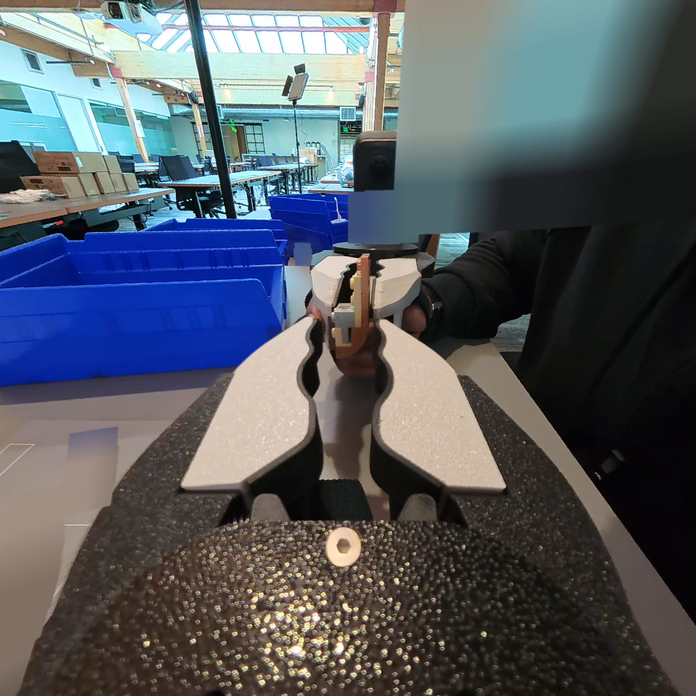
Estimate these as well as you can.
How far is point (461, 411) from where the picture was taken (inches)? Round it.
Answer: 3 inches
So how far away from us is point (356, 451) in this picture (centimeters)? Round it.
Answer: 23 centimeters
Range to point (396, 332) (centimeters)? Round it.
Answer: 11 centimeters
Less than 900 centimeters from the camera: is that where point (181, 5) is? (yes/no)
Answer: yes
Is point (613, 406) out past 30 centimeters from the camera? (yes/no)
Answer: no
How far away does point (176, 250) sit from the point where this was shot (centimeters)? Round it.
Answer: 42 centimeters
